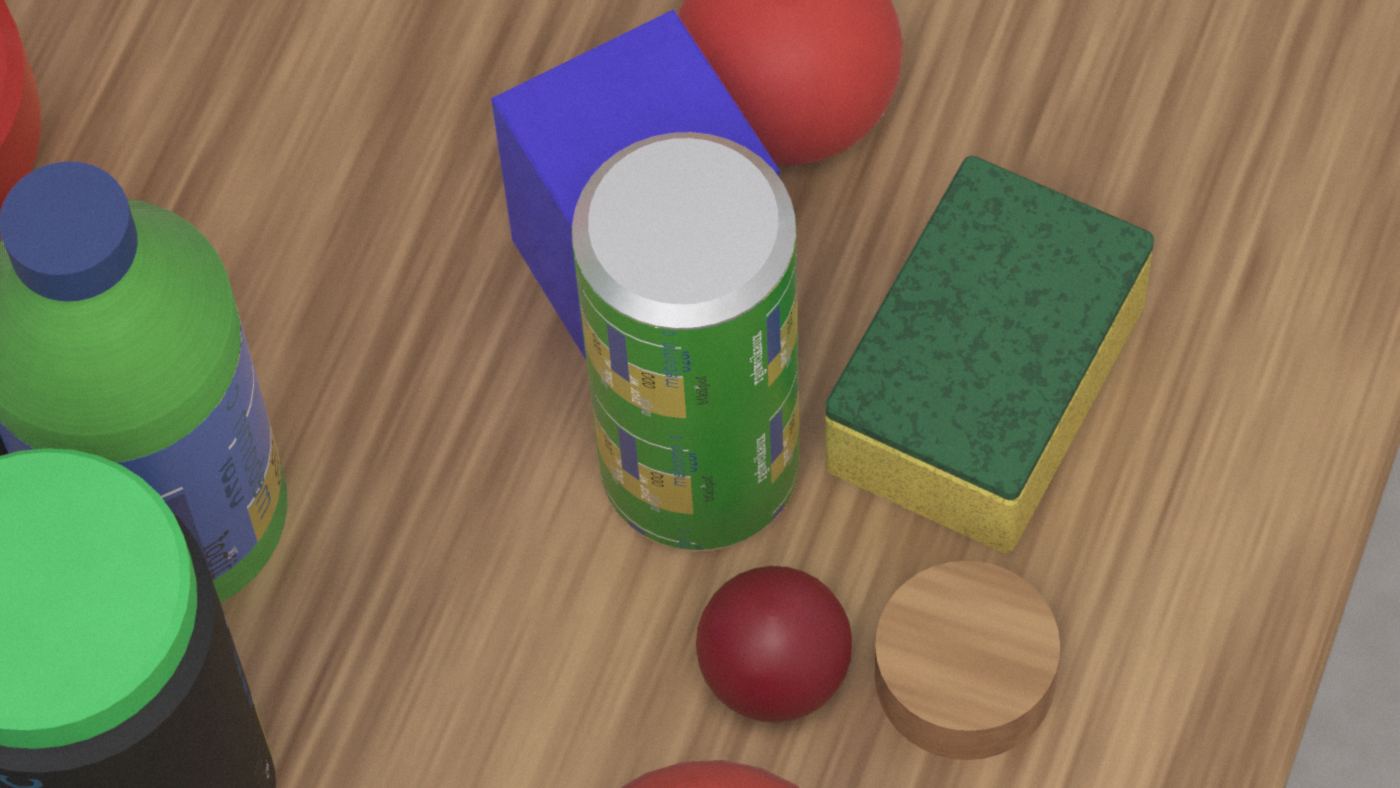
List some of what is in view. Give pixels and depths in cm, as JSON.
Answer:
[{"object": "cylinder", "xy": [966, 660], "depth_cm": 101.4}, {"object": "bottle", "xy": [136, 359], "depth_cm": 94.3}]

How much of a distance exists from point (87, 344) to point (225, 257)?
6.35 inches

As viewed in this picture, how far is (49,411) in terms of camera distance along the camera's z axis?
948mm

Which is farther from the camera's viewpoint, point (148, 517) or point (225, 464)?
point (225, 464)

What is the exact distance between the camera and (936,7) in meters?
1.125

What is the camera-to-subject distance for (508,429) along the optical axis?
1.070 meters

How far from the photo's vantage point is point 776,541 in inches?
41.44

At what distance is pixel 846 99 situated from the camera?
3.490 feet

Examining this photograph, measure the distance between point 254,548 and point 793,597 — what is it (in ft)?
0.475

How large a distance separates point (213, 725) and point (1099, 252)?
0.883 ft

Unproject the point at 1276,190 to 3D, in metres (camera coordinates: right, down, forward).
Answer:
(0.158, -0.056, 1.096)

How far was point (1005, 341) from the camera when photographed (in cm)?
103.3

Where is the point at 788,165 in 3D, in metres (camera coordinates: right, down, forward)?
(0.024, -0.062, 1.085)

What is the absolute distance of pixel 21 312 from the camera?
93.9cm

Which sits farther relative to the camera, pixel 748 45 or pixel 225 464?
pixel 748 45

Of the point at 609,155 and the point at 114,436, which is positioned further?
the point at 609,155

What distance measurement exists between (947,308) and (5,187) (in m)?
0.261

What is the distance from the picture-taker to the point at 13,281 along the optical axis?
37.00 inches
